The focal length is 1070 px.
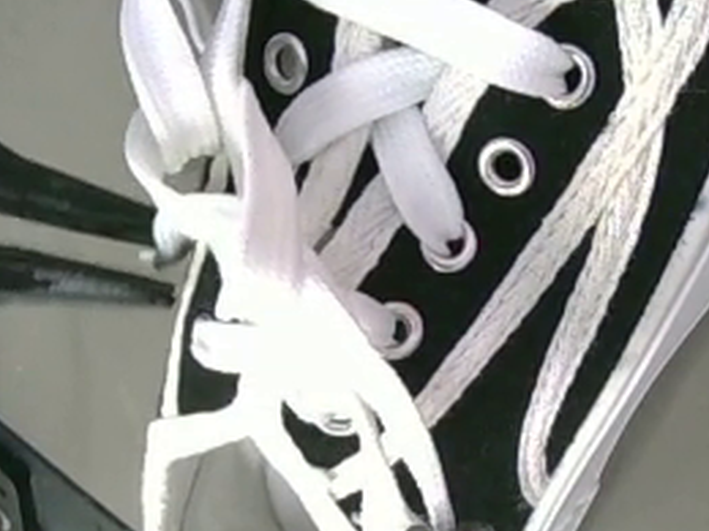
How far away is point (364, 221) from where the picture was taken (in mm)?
161

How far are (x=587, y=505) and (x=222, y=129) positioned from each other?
0.420 feet

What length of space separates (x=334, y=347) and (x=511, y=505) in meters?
0.06

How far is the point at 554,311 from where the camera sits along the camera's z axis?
160 mm

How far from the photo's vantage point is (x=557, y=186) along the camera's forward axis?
15.3cm

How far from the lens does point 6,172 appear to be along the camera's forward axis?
0.560ft

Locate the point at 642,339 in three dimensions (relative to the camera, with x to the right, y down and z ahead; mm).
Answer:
(46, 12, 167)

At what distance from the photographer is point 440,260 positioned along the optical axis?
0.16 metres

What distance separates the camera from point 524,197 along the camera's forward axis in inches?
6.13

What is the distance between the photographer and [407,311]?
16.1 centimetres

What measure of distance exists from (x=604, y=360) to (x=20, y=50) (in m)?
0.21

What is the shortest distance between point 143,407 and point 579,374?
0.760 feet

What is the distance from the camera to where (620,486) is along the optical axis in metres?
0.23

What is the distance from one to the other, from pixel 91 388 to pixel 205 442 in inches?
8.67

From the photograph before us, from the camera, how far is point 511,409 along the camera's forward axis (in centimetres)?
16.9

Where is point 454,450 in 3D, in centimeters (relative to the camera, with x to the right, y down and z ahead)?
(1.6, 3.0, 17.2)

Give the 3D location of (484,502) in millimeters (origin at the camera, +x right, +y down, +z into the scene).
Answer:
(22, 41, 181)

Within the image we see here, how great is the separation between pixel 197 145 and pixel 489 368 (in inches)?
2.13
